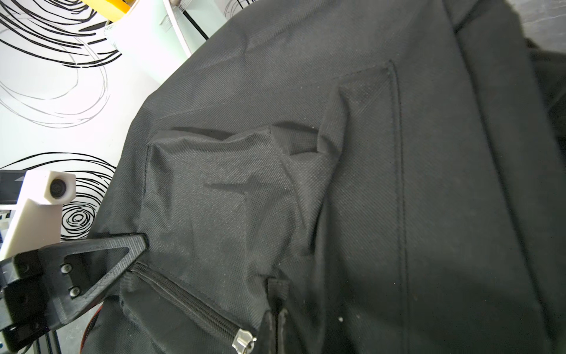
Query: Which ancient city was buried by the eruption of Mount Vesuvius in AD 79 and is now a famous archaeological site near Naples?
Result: Pompeii was buried by the eruption of Mount Vesuvius in AD 79.
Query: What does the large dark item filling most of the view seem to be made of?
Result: Black woven fabric
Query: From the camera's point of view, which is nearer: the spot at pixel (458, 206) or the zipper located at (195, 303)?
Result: spot at pixel (458, 206)
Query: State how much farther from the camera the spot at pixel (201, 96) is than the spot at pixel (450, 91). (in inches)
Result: 3.9
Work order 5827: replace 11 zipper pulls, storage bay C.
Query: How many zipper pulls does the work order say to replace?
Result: The work order says to replace 11 zipper pulls.
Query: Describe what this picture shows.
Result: A black fabric item with a pocket and a zipper fills most of the view, with a black gripper finger at the left and a white surface with black curved lines behind it.
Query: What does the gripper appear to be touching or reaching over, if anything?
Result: A black fabric item, near its zipper
